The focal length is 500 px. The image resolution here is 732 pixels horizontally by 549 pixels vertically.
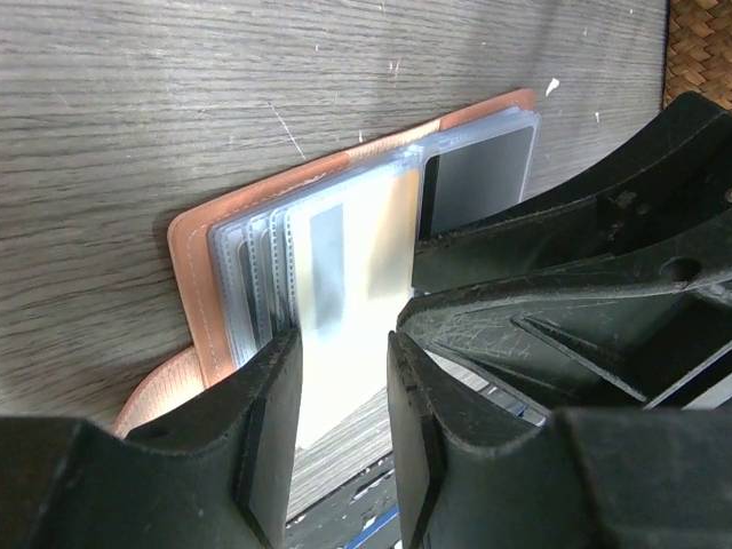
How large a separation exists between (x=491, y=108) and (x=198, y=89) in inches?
4.78

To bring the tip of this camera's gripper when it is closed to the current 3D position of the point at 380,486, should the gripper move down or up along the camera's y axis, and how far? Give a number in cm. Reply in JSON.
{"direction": "down", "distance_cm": 10.2}

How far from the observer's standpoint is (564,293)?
0.142 meters

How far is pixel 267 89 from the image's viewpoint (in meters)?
0.121

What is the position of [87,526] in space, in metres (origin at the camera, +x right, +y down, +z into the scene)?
(-0.020, 0.018, 0.035)

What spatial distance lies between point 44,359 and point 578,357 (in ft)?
0.483

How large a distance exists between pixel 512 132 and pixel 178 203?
0.137m

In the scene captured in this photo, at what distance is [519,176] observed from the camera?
0.215 meters

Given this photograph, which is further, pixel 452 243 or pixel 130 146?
pixel 452 243

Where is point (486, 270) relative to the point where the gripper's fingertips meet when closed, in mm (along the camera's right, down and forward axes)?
(52, -20, 36)

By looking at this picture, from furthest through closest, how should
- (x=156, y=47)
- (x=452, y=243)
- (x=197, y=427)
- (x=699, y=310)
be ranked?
(x=452, y=243) → (x=699, y=310) → (x=156, y=47) → (x=197, y=427)

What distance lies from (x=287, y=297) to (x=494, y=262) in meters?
0.081

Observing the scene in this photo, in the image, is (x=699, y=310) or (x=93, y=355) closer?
(x=93, y=355)

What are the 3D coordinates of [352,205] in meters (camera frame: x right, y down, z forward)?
(-0.004, -0.021, 0.148)

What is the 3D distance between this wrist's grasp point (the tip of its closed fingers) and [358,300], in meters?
0.023

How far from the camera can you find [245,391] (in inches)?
3.62

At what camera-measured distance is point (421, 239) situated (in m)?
0.182

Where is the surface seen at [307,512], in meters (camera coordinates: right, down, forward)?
(-0.028, 0.113, 0.232)

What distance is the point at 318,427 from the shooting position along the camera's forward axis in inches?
7.38

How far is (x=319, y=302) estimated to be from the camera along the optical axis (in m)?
0.156

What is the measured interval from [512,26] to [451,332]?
11.4 centimetres

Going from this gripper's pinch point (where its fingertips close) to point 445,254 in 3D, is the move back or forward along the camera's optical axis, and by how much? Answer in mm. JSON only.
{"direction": "forward", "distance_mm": 31}

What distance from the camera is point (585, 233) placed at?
17.8cm

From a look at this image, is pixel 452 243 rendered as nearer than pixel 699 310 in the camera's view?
No

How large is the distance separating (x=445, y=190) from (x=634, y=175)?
0.062m

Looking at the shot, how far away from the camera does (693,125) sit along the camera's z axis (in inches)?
6.44

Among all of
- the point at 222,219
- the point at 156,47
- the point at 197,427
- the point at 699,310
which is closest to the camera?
the point at 197,427
